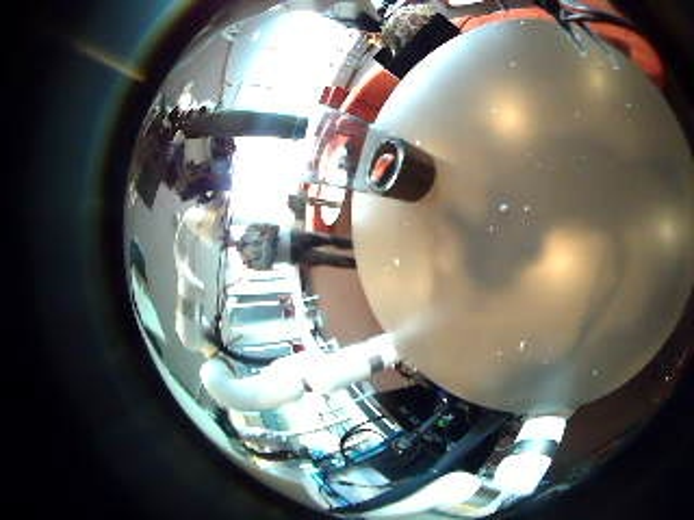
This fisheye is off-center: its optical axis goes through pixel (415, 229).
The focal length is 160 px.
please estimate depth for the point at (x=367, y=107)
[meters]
About 1.185 meters.
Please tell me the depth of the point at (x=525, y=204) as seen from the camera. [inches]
About 8.0 inches.
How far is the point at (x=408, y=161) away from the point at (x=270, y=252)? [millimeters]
About 1498 millimeters.
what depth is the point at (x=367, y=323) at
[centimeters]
About 188.6 centimeters.
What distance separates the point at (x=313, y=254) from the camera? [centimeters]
About 142.6 centimeters.
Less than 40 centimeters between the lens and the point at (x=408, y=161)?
Yes.
